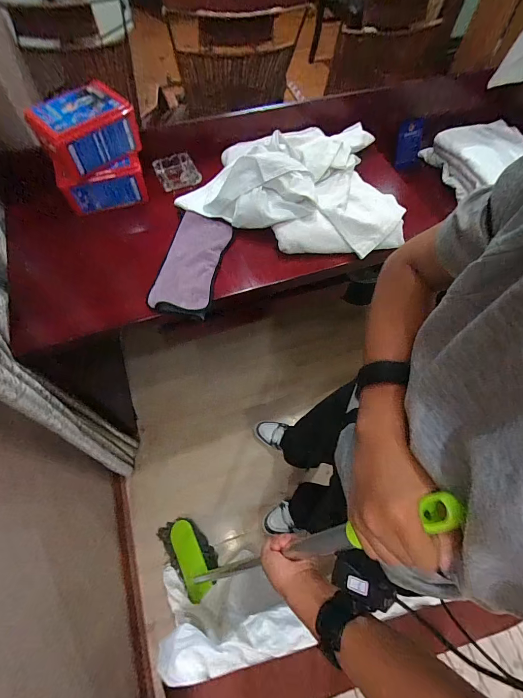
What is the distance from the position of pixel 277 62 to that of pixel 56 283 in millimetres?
1079

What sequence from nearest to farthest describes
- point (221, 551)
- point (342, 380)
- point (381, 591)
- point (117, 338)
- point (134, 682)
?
point (381, 591) < point (134, 682) < point (221, 551) < point (117, 338) < point (342, 380)

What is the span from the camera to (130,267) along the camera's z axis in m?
1.082

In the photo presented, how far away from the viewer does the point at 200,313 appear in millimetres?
755

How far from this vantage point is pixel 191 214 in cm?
87.9

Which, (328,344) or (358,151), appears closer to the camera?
(358,151)

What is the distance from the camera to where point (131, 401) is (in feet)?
4.457

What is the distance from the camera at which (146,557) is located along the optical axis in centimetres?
115.3

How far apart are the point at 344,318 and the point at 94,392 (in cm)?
108.1

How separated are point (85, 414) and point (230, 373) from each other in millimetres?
633

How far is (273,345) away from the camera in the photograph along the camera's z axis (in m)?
1.533

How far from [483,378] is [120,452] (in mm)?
1147

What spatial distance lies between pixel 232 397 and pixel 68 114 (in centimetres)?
103.9

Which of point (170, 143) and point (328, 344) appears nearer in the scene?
point (170, 143)

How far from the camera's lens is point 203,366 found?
4.825 feet

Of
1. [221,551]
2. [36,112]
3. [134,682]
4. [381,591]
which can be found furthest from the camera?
[221,551]

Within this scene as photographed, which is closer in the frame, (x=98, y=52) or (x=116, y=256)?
(x=116, y=256)

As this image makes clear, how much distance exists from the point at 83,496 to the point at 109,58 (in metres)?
1.473

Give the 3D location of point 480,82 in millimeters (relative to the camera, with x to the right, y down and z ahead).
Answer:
(689, -840, 1070)

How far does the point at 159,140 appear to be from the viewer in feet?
3.407

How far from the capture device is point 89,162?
0.809 meters

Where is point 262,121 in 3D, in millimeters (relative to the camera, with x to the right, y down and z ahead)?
(4, -669, 999)

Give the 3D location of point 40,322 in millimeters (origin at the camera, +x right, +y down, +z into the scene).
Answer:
(-718, -87, 1104)
